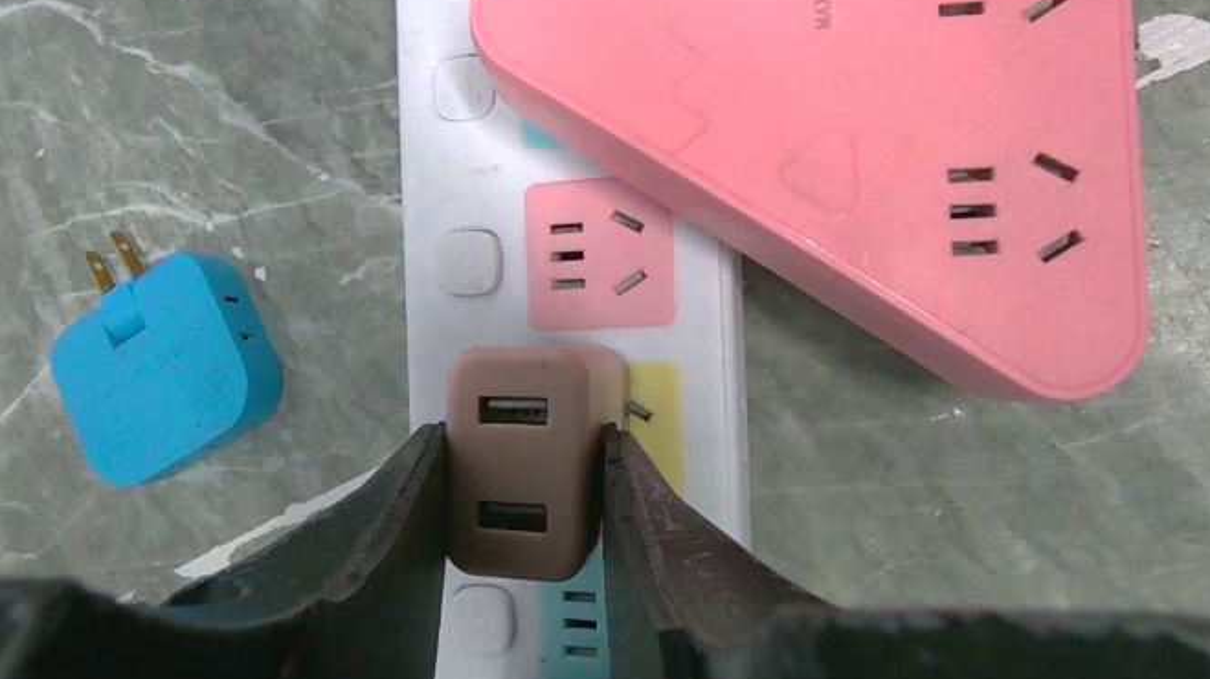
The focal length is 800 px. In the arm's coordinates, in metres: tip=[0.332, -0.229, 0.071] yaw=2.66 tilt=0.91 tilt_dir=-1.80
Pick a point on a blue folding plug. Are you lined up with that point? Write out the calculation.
Blue folding plug: pixel (168, 375)
Going straight down, the gripper lands at: (536, 422)
Offset right in the picture: about -0.130 m
Offset up in the picture: about 0.002 m
Picture right, in the arm's axes = (cos(yaw), sin(yaw)) = (cos(2.66), sin(2.66)) = (-0.886, 0.463)
Picture up, in the arm's axes = (-sin(yaw), cos(yaw)) = (-0.463, -0.886)
Move = offset right * picture right + offset up * picture up = -0.130 * (-0.886, 0.463) + 0.002 * (-0.463, -0.886) = (0.114, -0.062) m
Goal = tip + move = (0.332, -0.229) + (0.114, -0.062) = (0.446, -0.291) m
Length of the move = sqrt(0.114^2 + (-0.062)^2) = 0.130 m
Lined up (within 0.02 m)? 0.130 >= 0.02, so no
